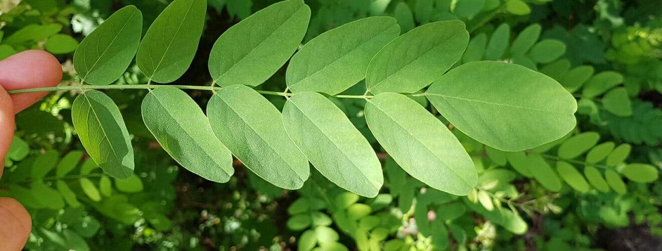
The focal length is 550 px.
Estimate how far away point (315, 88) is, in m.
0.192
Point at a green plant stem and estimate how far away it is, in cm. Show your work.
Location: (177, 87)
Opposite edges: (10, 92), (370, 97)
Apparent size = sqrt((370 - 10)**2 + (97 - 92)**2) = 360 px
Real size ~ 12.3 cm
Depth = focal length * real size / apparent size = 550 * 12.3 / 360 = 18.8 cm
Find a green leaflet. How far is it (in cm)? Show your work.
Location: (504, 105)
Opposite edges: (428, 89), (574, 119)
Apparent size = sqrt((574 - 428)**2 + (119 - 89)**2) = 149 px
Real size ~ 4.9 cm
Depth = focal length * real size / apparent size = 550 * 4.9 / 149 = 18.1 cm
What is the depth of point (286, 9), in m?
0.185
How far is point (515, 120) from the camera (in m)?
0.181
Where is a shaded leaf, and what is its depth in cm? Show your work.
Location: (103, 133)
Opposite edges: (83, 93), (126, 176)
Apparent size = sqrt((126 - 83)**2 + (176 - 93)**2) = 93 px
Real size ~ 3.3 cm
Depth = focal length * real size / apparent size = 550 * 3.3 / 93 = 19.5 cm
